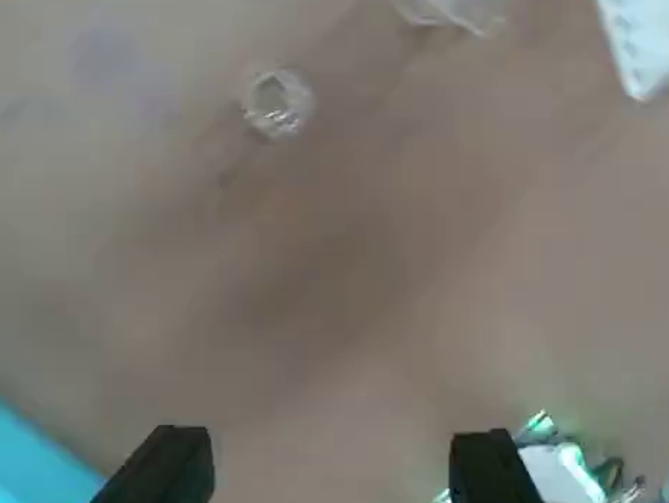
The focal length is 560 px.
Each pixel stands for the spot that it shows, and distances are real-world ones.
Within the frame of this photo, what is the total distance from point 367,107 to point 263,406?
1.055 feet

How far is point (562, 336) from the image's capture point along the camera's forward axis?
66.5 centimetres

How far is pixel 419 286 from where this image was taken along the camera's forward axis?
59.0cm

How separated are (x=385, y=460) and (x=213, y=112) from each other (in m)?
0.437

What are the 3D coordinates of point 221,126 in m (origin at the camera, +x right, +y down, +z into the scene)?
(-0.096, -0.107, 0.488)

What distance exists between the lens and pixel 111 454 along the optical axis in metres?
0.562

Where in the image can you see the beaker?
(278, 97)

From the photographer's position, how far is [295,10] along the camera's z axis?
18.60 inches

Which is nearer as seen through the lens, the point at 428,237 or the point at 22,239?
the point at 22,239

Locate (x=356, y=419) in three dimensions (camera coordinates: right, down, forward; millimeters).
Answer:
(25, 190, 625)

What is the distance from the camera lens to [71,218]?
482mm

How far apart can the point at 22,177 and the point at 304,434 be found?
37.0 cm

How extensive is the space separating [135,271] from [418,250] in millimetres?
273

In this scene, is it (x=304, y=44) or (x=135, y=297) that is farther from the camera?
(x=135, y=297)

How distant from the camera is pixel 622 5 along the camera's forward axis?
535 mm

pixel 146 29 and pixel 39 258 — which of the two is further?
pixel 39 258

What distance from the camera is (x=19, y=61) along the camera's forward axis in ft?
1.432

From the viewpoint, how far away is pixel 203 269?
1.720 ft
